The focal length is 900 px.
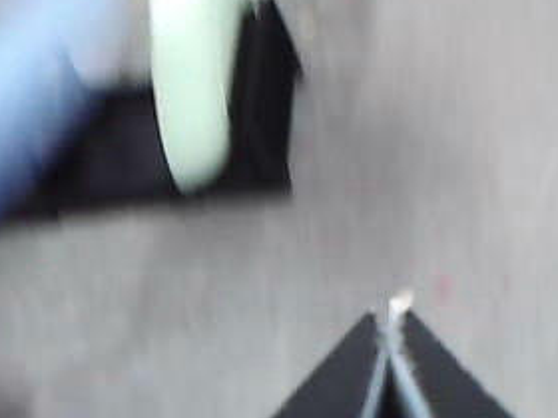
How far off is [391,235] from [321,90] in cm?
14.3

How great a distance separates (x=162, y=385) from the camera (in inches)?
21.24

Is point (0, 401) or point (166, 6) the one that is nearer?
point (166, 6)

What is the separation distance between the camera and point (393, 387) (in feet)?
0.363

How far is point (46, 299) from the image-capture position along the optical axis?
0.606 metres

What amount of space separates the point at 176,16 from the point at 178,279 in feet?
0.603

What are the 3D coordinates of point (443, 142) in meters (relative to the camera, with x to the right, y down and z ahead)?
(0.107, -0.044, 0.580)

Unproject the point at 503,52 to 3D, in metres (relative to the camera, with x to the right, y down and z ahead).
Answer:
(0.156, -0.109, 0.610)

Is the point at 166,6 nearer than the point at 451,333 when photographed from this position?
Yes

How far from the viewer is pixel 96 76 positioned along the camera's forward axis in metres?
0.726

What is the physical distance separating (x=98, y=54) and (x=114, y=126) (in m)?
0.094

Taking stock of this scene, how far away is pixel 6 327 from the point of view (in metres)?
0.603

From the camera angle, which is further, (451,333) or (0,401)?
(0,401)

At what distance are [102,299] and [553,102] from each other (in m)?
0.316

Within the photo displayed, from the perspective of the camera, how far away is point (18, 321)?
60.2 cm

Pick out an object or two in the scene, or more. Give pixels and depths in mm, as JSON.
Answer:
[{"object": "green plate", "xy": [194, 22], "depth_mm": 477}]

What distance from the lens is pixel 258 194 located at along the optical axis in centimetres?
59.5

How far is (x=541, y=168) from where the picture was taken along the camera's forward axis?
54.3cm
